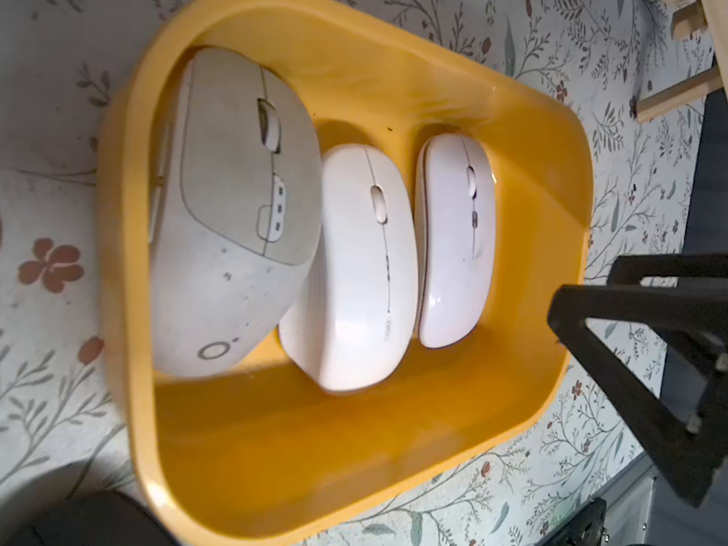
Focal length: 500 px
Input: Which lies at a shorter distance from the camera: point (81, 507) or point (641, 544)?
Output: point (81, 507)
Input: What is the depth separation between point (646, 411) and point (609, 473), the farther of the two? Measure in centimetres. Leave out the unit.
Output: 37.7
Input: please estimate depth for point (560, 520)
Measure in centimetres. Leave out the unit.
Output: 46.3
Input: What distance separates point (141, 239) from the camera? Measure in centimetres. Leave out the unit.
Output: 13.2
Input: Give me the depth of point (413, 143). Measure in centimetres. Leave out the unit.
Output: 26.8
